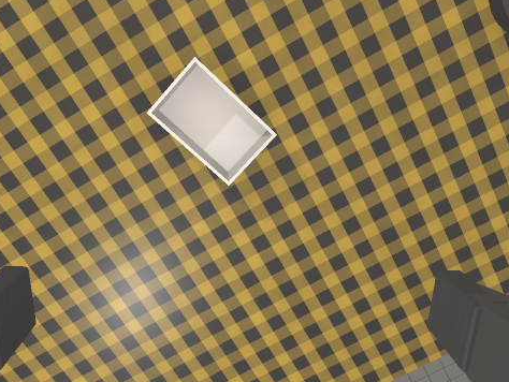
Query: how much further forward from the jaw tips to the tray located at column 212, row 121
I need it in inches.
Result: 11.3 inches
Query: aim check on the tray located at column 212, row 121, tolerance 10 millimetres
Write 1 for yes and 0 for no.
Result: 0
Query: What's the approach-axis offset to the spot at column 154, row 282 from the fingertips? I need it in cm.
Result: 28.3 centimetres
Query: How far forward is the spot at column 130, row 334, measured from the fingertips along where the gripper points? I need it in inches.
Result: 11.1 inches
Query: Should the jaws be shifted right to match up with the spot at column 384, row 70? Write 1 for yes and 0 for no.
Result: 1
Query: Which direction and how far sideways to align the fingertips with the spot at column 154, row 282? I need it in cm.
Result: Left 8.1 centimetres
